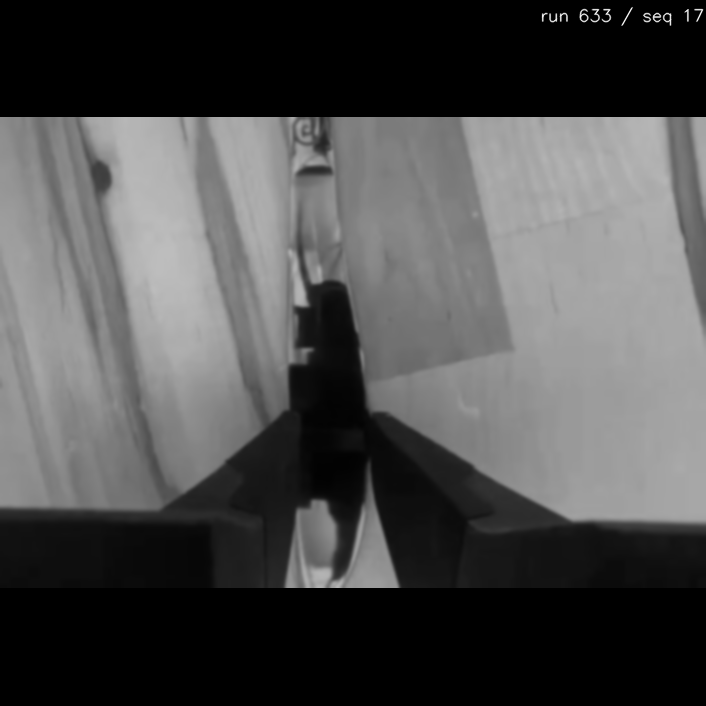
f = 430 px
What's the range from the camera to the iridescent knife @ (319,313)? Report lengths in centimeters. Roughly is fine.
I'd say 10 centimetres.
